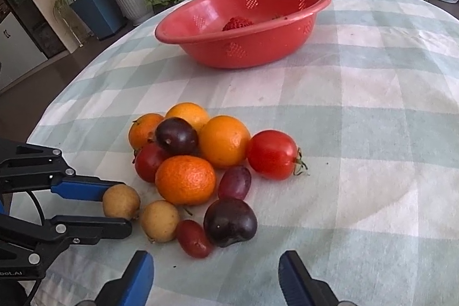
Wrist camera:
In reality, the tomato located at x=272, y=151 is 3.1 cm wide.
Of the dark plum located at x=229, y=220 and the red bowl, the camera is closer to the dark plum.
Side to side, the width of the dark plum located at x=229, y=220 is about 3.0 cm.
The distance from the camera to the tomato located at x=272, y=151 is 15.9 cm.
